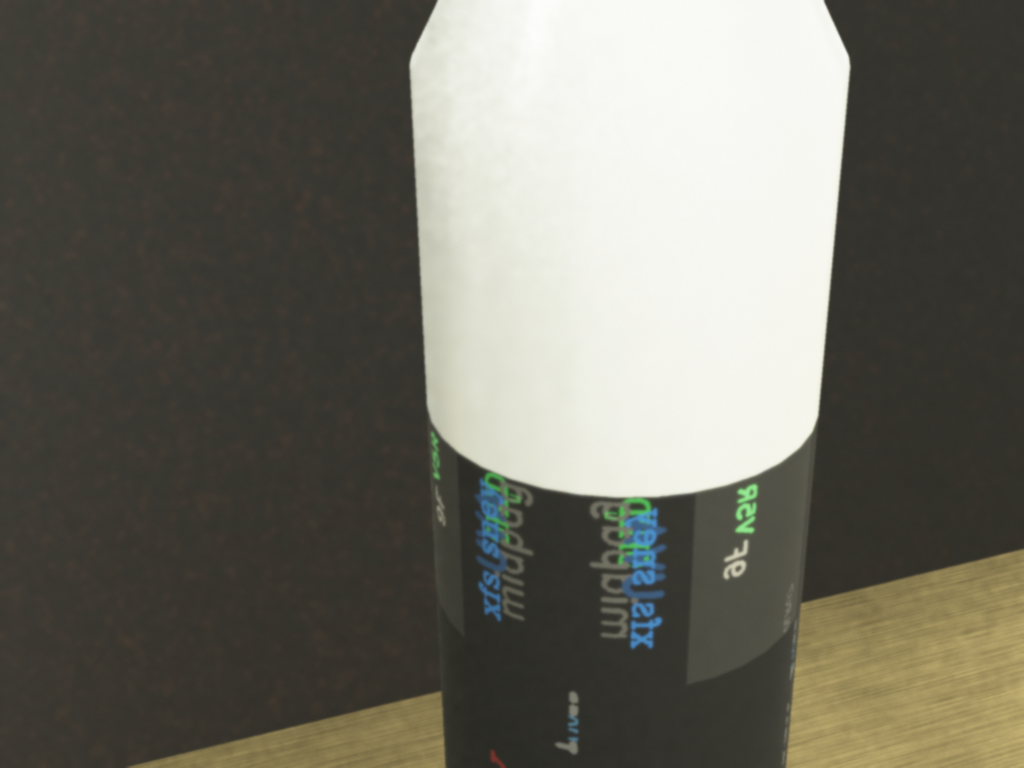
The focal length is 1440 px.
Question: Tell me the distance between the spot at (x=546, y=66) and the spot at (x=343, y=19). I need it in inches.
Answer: Close to 19.0 in.

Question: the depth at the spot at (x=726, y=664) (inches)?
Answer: 12.4 in from the camera.

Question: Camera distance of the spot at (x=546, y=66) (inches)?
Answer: Approximately 10.1 in.

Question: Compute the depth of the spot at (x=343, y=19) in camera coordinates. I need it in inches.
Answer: Estimated at 28.1 in.

